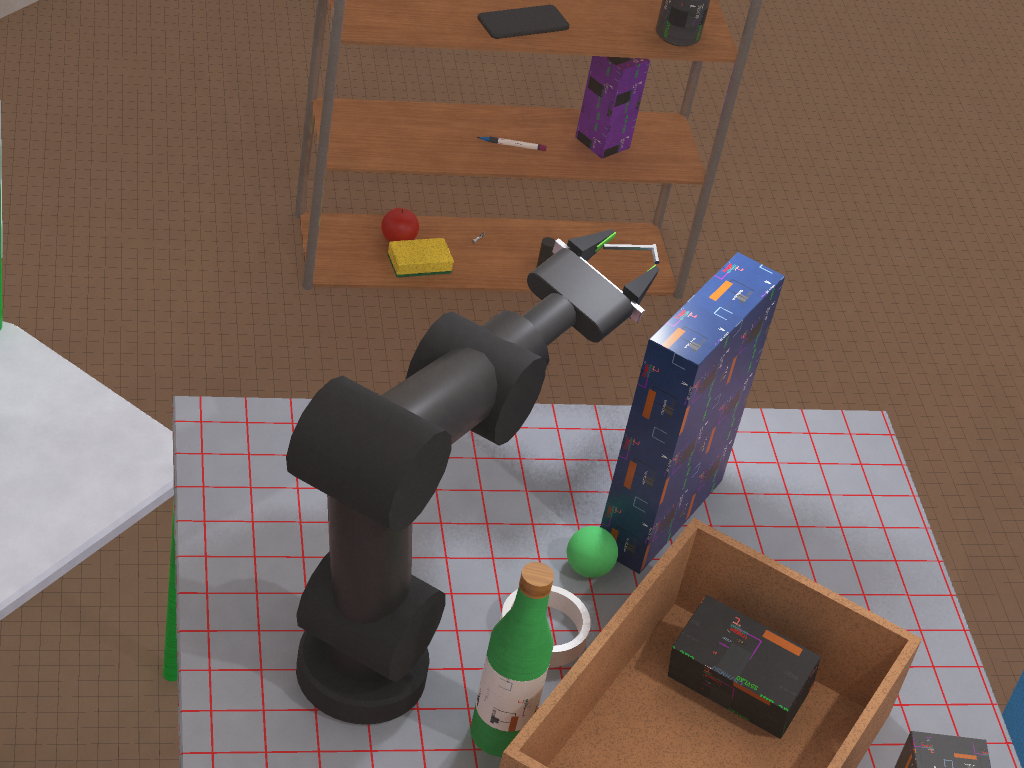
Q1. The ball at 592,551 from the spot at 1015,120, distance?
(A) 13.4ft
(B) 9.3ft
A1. B

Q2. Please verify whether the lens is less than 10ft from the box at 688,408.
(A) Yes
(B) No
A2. A

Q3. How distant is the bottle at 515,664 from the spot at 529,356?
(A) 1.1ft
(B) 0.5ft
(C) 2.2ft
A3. A

